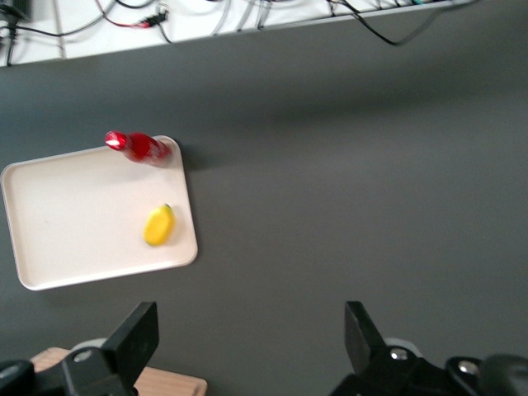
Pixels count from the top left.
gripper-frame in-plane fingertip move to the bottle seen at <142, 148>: 7.8 inches to the left / 3.4 inches up
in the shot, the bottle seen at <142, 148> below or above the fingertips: above
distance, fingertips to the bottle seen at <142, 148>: 17.1 inches
